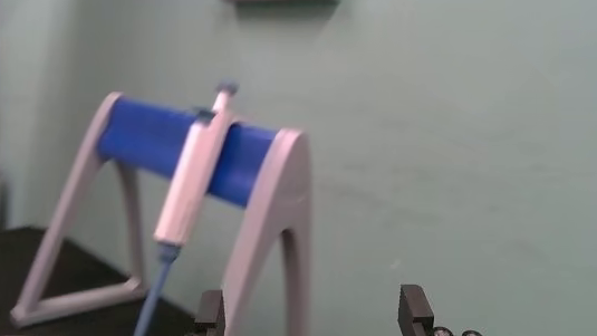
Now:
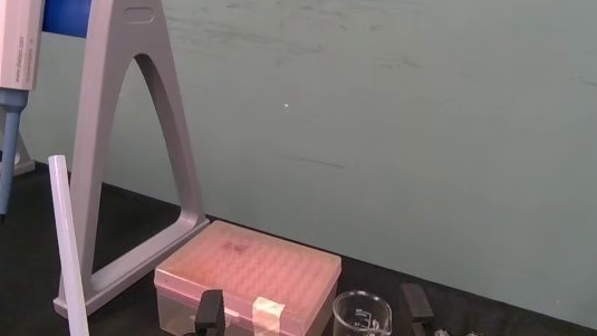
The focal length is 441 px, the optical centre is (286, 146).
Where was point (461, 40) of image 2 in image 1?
[591, 235]
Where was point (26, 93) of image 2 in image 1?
[181, 245]
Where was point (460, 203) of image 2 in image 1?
out of view
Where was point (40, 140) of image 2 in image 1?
[148, 255]
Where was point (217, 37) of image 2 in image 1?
[331, 191]
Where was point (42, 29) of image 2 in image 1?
[207, 193]
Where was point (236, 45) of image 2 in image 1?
[348, 201]
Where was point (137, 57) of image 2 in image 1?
[284, 231]
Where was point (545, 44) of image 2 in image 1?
out of view
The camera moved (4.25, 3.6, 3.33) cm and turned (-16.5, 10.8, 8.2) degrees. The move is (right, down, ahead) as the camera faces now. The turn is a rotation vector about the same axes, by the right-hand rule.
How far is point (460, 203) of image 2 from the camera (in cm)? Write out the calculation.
Match in image 1: out of view, so can't triangulate
Depth ≈ 63.6 cm
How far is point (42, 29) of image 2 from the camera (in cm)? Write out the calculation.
Match in image 1: (207, 193)
Lens distortion: small
With the camera's turn undone = (207, 193) rotated by (16.5, -10.8, -8.2) degrees = (115, 82)
Disparity in x = 115 − 42 = 73 px
Pixels from centre = 115 − 286 = -171 px
Depth = (focal length × move right − pixels from centre × move ahead) ÷ disparity = (441 × 4.25 − (-171) × 3.33) ÷ 73 = (1874.25 − (-569.43)) ÷ 73 = 2443.68 ÷ 73 = 33.5 cm
